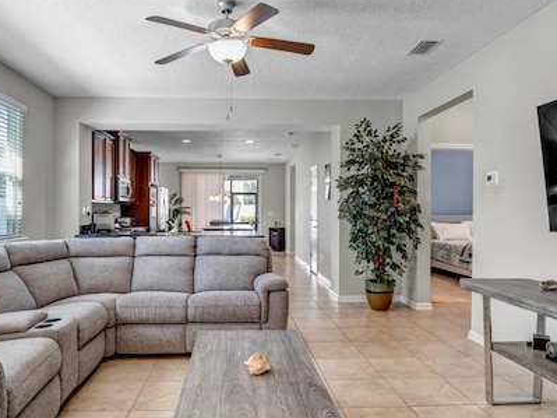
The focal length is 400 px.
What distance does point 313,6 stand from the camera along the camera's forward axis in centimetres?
290

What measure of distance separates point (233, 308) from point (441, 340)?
2.05 meters

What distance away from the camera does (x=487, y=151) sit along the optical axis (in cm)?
363

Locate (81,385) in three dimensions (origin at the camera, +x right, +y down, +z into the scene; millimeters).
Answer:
(-1419, 1265, 2742)

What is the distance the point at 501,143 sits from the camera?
136 inches

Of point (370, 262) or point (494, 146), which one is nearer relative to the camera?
point (494, 146)

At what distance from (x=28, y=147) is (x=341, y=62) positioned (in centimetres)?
353

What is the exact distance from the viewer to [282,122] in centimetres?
524

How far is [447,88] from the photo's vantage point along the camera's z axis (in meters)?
4.33

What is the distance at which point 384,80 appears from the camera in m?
4.60

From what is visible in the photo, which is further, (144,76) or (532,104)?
(144,76)

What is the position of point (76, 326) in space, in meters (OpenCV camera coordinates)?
(-1.38, 0.80, 2.60)

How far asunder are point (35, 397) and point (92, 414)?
1.61 ft

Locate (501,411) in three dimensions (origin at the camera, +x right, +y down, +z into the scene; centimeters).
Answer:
(137, 126, 257)

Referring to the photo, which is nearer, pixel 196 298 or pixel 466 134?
pixel 196 298

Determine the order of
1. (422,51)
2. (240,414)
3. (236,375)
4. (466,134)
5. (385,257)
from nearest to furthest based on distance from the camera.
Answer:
(240,414)
(236,375)
(422,51)
(385,257)
(466,134)

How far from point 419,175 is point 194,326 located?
3.36 meters

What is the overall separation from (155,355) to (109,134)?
3.76m

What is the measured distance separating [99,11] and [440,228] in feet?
22.6

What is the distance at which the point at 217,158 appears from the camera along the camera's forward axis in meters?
10.8

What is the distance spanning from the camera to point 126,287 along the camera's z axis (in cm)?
368

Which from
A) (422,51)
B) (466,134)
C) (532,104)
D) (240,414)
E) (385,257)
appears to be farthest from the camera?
(466,134)

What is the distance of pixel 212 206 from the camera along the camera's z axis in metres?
11.9
